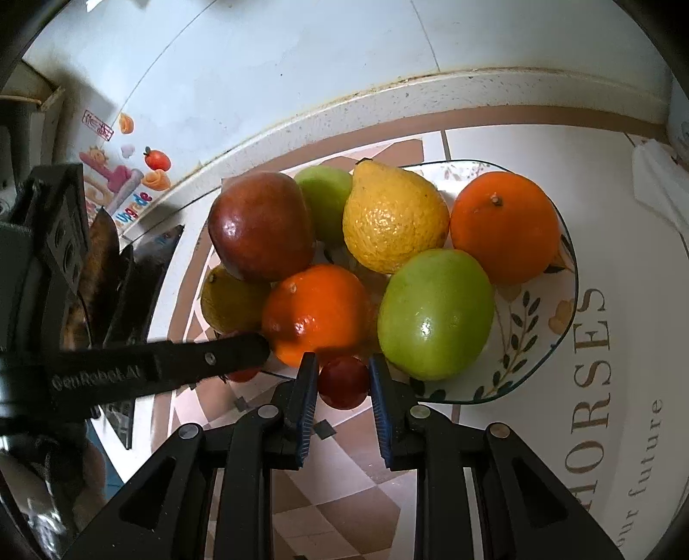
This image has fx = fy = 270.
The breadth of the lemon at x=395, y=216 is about 5.7 cm.
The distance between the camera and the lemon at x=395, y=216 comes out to 12.7 cm.
